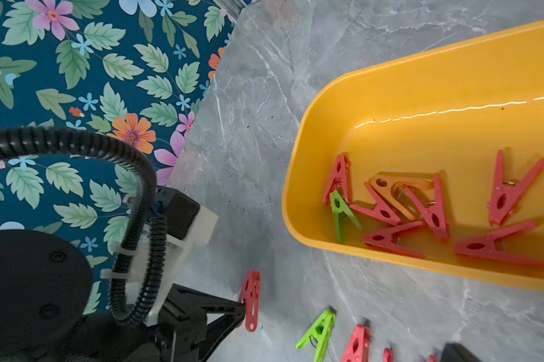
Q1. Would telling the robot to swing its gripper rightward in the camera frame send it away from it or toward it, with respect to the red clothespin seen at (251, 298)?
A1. away from it

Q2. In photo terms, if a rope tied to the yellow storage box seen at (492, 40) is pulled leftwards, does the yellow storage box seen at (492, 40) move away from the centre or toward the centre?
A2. toward the centre

